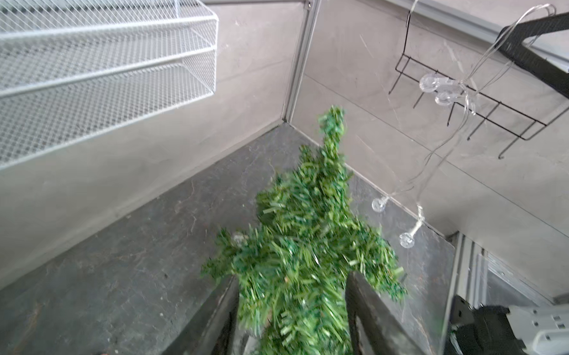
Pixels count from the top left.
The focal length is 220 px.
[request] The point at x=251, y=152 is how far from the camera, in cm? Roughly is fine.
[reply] Approx. 73cm
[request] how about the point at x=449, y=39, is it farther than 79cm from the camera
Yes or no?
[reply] No
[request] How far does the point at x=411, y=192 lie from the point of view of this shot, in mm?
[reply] Approx. 738mm
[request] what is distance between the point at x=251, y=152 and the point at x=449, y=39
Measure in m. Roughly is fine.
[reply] Approx. 0.60m
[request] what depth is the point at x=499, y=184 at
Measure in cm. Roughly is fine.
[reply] Approx. 56cm
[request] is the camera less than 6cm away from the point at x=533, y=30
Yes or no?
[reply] No
